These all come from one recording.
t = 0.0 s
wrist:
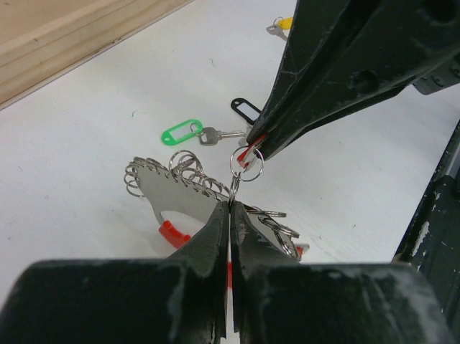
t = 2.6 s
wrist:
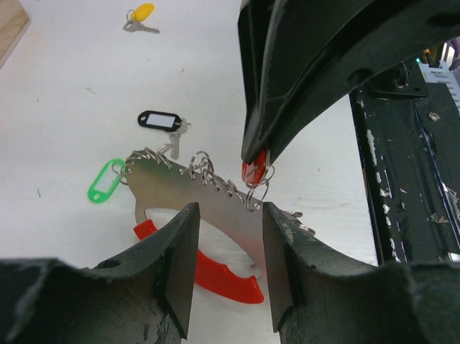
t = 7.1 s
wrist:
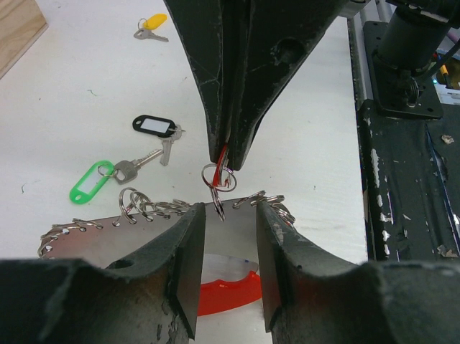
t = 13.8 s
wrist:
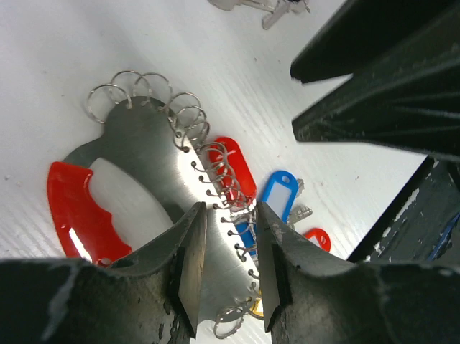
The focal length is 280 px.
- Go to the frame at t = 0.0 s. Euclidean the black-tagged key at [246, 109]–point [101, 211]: 194 mm
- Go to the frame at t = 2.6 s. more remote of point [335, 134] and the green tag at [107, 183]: point [335, 134]
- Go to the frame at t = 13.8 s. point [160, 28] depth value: 174 mm
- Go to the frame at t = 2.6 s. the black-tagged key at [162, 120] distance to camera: 302 mm
